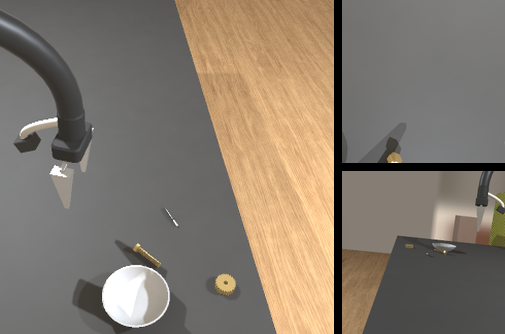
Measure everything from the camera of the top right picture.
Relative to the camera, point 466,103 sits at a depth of 24.4cm.
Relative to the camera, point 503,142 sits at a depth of 27.1cm.
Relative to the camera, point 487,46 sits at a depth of 21.6cm.
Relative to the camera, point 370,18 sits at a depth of 20.0cm.
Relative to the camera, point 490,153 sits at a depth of 27.8cm.
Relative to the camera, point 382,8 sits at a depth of 19.6cm.
